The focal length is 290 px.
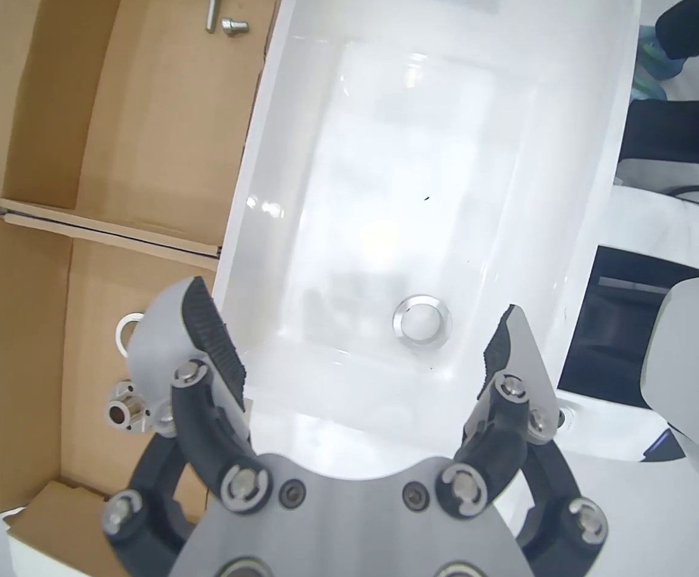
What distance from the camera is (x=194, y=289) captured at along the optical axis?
0.10 meters

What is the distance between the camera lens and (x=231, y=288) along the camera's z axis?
180 mm

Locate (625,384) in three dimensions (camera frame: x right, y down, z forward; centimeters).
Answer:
(57.7, 20.1, 56.4)

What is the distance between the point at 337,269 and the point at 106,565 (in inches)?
14.16

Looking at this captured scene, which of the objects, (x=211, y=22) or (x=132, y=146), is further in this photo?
(x=132, y=146)

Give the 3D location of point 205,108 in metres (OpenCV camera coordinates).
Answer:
(-0.135, -0.168, 0.266)

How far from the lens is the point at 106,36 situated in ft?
0.87

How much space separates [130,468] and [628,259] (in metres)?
0.89

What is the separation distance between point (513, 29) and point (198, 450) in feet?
1.02

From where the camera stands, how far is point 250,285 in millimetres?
207

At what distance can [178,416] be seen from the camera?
0.07 m

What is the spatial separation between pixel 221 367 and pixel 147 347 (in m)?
0.02

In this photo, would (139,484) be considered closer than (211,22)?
Yes

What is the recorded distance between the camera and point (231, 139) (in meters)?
0.27

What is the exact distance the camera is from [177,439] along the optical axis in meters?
0.07

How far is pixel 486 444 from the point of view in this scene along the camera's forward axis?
7.1cm

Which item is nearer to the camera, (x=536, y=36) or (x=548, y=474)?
(x=548, y=474)

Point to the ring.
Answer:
(422, 321)
